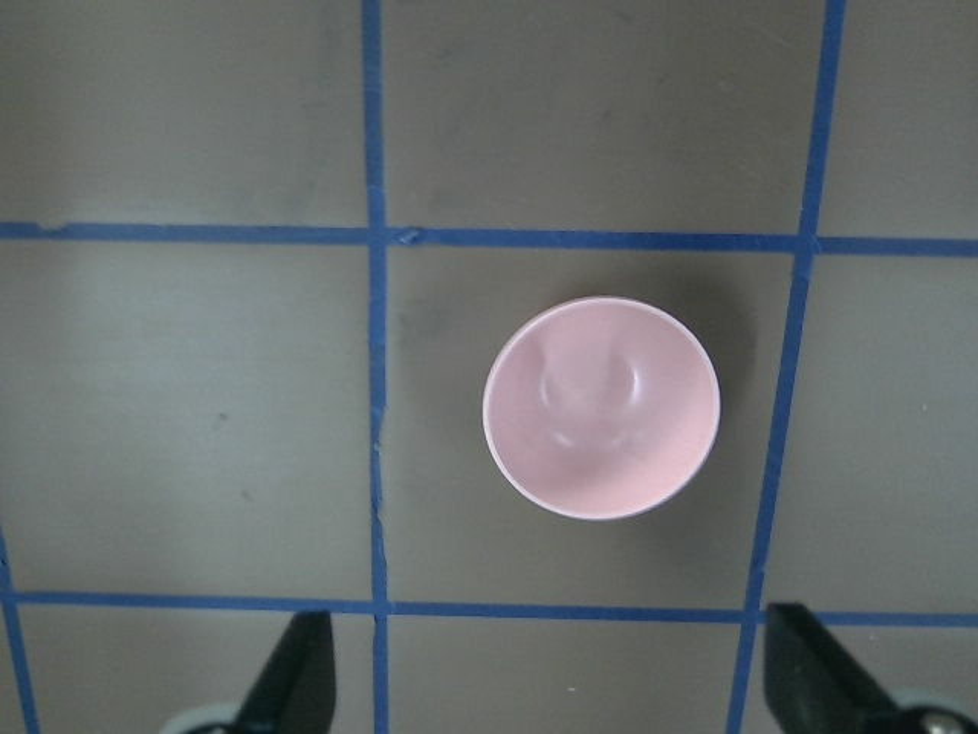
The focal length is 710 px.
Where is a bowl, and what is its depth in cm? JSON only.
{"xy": [602, 393], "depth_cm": 41.0}
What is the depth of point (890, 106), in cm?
37.0
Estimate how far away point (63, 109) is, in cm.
37.6
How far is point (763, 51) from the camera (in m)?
0.364
